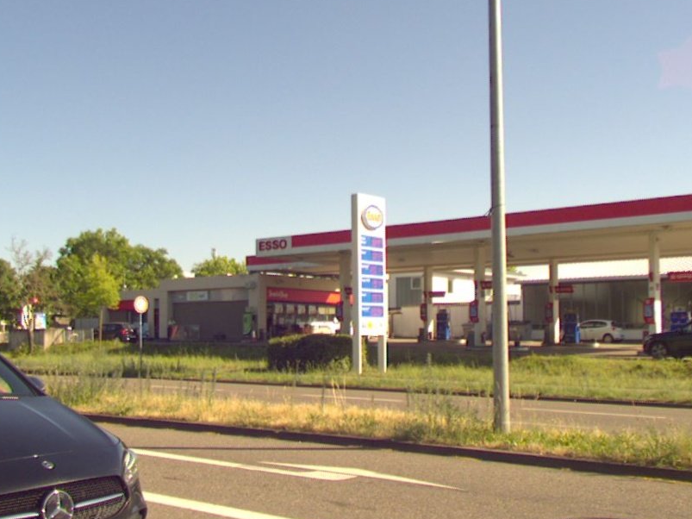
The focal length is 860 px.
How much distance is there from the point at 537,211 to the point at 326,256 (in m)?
12.8

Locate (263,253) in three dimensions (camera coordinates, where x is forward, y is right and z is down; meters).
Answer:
(45.49, -4.46, -0.28)

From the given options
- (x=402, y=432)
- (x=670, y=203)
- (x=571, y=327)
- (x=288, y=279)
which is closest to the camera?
(x=402, y=432)

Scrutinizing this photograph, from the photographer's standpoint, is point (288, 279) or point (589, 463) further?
point (288, 279)

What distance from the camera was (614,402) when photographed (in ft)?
69.4

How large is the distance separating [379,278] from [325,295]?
92.7 ft

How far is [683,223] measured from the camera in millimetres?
34958

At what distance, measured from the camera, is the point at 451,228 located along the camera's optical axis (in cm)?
3893

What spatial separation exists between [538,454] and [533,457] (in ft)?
0.29

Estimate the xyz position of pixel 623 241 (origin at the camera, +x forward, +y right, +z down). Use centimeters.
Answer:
(4081, 1256, -75)

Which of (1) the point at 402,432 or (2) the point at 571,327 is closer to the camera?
(1) the point at 402,432

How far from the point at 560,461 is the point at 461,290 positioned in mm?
67395

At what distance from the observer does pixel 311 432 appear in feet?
35.3

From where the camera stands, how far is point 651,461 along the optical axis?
8.44m

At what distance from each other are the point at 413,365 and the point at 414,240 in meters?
7.07

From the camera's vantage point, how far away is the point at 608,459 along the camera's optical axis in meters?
8.71

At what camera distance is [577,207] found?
35.7 m

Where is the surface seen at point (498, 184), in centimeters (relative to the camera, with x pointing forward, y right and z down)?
(1007, 171, -82)

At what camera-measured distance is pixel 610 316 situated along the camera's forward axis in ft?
191

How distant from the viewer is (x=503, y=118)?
10.1 m

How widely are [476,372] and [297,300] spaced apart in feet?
95.0

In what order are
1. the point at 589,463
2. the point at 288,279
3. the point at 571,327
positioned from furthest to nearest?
the point at 288,279
the point at 571,327
the point at 589,463

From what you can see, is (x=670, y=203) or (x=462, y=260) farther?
(x=462, y=260)
